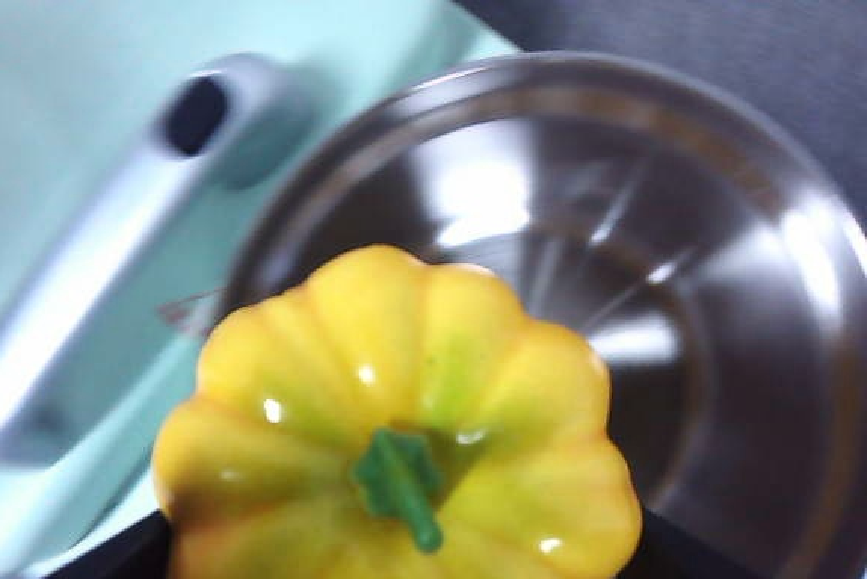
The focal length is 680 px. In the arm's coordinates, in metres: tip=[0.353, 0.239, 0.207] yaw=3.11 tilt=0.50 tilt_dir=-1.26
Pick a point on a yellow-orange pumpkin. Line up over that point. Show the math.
Yellow-orange pumpkin: pixel (399, 483)
Spot straight below the gripper: (401, 524)
Offset right in the image ≈ 0.007 m
Offset up in the image ≈ 0.010 m
Image right, in the arm's axes = (cos(yaw), sin(yaw)) = (cos(3.11), sin(3.11)) = (-1.000, 0.032)
Image up, in the arm's axes = (-sin(yaw), cos(yaw)) = (-0.032, -1.000)
Move = offset right · image right + offset up · image up = 0.007 · (-1.000, 0.032) + 0.010 · (-0.032, -1.000) = (-0.007, -0.010) m
Goal = tip + move = (0.353, 0.239) + (-0.007, -0.010) = (0.346, 0.229) m
Distance to move = √((-0.007)² + (-0.010)²) = 0.012 m
Lined up already (within 0.02 m)? 0.012 < 0.02, so yes
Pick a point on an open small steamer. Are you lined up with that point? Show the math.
Open small steamer: pixel (716, 303)
Spot straight below the gripper: (401, 524)
Offset right in the image ≈ 0.072 m
Offset up in the image ≈ 0.051 m
Image right, in the arm's axes = (cos(yaw), sin(yaw)) = (cos(3.11), sin(3.11)) = (-1.000, 0.032)
Image up, in the arm's axes = (-sin(yaw), cos(yaw)) = (-0.032, -1.000)
Move = offset right · image right + offset up · image up = 0.072 · (-1.000, 0.032) + 0.051 · (-0.032, -1.000) = (-0.074, -0.049) m
Goal = tip + move = (0.353, 0.239) + (-0.074, -0.049) = (0.279, 0.190) m
Distance to move = √((-0.074)² + (-0.049)²) = 0.089 m
Lined up (within 0.02 m)? 0.089 ≥ 0.02, so no
